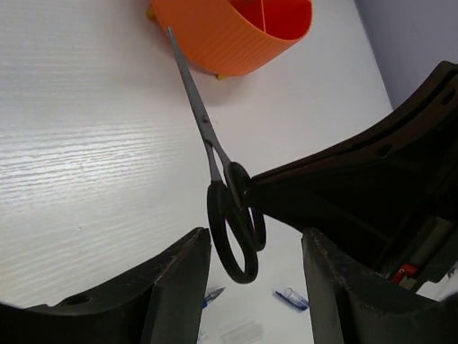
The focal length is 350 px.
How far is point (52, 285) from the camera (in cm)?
22.9
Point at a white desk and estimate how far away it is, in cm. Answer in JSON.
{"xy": [68, 154], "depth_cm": 25.6}
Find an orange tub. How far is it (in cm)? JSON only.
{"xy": [221, 28], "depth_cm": 29.6}
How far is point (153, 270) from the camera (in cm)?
9.4
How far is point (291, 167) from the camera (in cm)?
18.7
